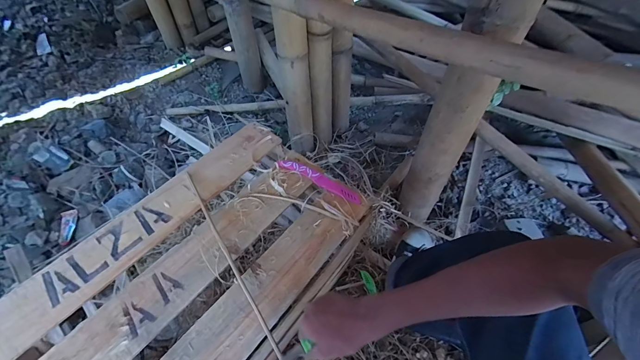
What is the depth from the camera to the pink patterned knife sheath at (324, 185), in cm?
64.3
